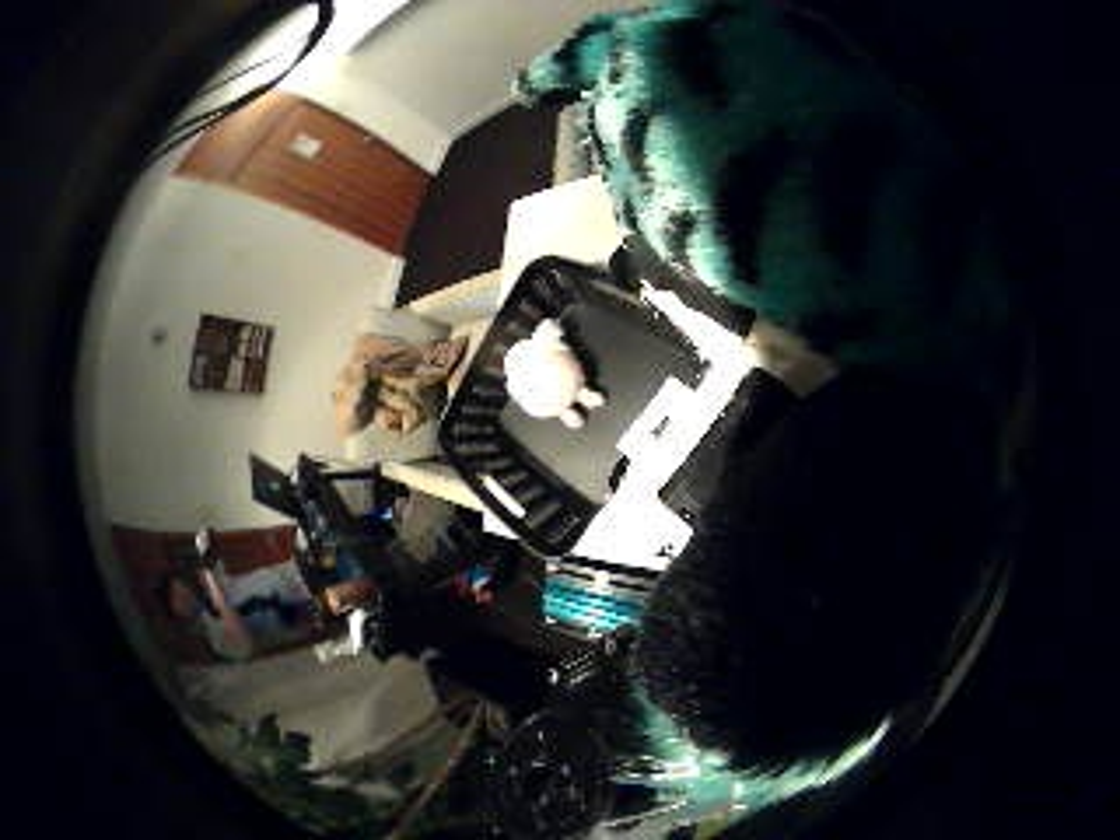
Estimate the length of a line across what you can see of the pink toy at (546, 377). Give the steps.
Actual size ≈ 16.1 cm
Endpoints: (524, 341), (575, 425)
Apparent size = √((575 − 524)² + (425 − 341)²) = 98 px
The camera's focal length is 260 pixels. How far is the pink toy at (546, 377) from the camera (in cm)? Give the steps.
Depth = focal length × actual size / apparent size = 260 × 16.1 / 98 = 42.7 cm
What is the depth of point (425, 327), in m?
1.059
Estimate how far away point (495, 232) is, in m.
1.674
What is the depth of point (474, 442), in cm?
48.5
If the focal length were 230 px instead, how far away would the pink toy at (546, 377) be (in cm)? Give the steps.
Depth = focal length × actual size / apparent size = 230 × 16.1 / 98 = 37.8 cm
